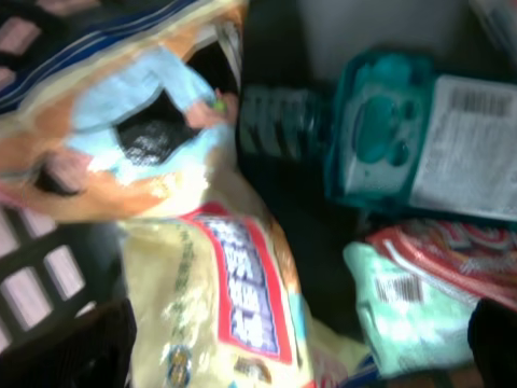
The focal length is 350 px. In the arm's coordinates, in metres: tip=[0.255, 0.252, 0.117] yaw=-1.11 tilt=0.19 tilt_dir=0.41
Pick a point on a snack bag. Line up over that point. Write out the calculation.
Snack bag: pixel (94, 95)
Where the gripper would land: (295, 206)
Error right in the image ≈ -0.067 m
Error up in the image ≈ 0.059 m
Image right, in the arm's axes = (cos(yaw), sin(yaw)) = (cos(-1.11), sin(-1.11)) = (0.445, -0.896)
Image up, in the arm's axes = (-sin(yaw), cos(yaw)) = (0.896, 0.445)
Move = error right × image right + error up × image up = -0.067 × (0.445, -0.896) + 0.059 × (0.896, 0.445) = (0.023, 0.086) m
Goal = tip + move = (0.255, 0.252) + (0.023, 0.086) = (0.278, 0.338) m
Distance to move = √(0.023² + 0.086²) = 0.089 m
Lined up before the move (within 0.02 m)? 0.089 ≥ 0.02, so no
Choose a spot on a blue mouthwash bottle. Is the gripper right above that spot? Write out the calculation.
Blue mouthwash bottle: pixel (436, 144)
Where the gripper would land: (295, 206)
Error right in the image ≈ 0.059 m
Error up in the image ≈ 0.040 m
Image right, in the arm's axes = (cos(yaw), sin(yaw)) = (cos(-1.11), sin(-1.11)) = (0.445, -0.896)
Image up, in the arm's axes = (-sin(yaw), cos(yaw)) = (0.896, 0.445)
Move = error right × image right + error up × image up = 0.059 × (0.445, -0.896) + 0.040 × (0.896, 0.445) = (0.062, -0.035) m
Goal = tip + move = (0.255, 0.252) + (0.062, -0.035) = (0.317, 0.217) m
Distance to move = √(0.062² + (-0.035)²) = 0.071 m
Lined up (within 0.02 m)? 0.071 ≥ 0.02, so no
